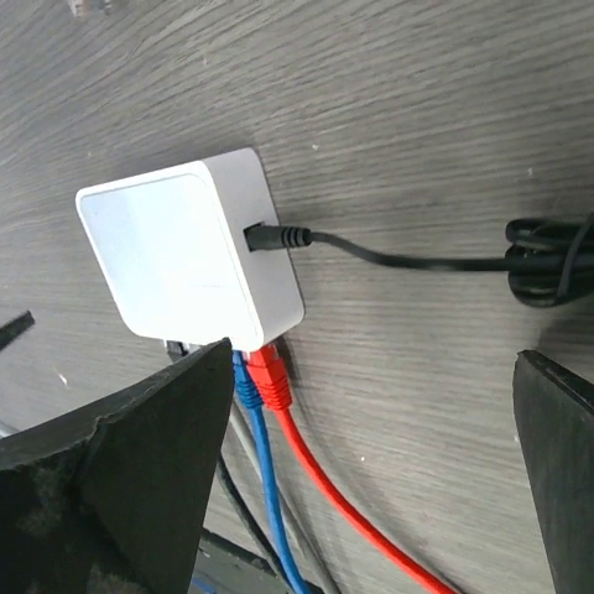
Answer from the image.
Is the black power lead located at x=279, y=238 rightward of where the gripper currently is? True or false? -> False
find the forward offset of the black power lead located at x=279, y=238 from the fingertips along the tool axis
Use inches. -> 1.7
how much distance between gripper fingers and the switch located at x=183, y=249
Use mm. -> 89
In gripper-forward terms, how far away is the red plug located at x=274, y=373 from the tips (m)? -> 0.031
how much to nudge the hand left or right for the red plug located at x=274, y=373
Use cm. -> 3.8 to the left
